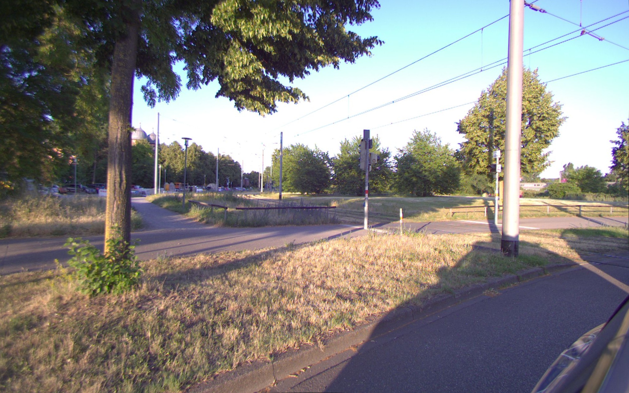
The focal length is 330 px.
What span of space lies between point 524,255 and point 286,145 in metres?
48.3

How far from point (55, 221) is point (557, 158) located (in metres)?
25.2

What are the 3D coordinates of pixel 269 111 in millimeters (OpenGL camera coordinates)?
(-586, 1131, -4715)

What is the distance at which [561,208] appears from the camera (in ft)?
78.7

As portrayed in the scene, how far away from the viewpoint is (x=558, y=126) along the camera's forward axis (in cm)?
1932

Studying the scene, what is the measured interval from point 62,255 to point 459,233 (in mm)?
11699

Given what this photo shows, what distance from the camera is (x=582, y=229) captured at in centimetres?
1309

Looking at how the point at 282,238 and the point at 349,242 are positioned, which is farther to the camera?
the point at 282,238

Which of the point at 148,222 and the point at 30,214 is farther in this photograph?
the point at 148,222

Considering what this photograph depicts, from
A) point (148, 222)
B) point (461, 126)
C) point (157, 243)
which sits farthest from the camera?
point (461, 126)

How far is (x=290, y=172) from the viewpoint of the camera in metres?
54.8

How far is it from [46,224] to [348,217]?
13.1m

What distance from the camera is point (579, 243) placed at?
972 cm

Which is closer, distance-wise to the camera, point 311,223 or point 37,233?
point 37,233

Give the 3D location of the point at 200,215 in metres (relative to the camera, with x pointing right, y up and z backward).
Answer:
(-4.87, -0.95, -14.41)

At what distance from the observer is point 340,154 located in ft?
166

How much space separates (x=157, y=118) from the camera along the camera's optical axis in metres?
37.5

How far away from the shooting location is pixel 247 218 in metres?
12.8

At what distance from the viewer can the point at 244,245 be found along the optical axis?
27.8 ft

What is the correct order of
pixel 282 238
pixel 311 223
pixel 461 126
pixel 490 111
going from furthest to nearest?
1. pixel 461 126
2. pixel 490 111
3. pixel 311 223
4. pixel 282 238

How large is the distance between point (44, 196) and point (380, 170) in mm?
44417

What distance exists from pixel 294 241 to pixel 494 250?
5.11 meters

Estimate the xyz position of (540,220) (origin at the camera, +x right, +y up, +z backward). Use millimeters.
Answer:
(11973, -1399, -16897)
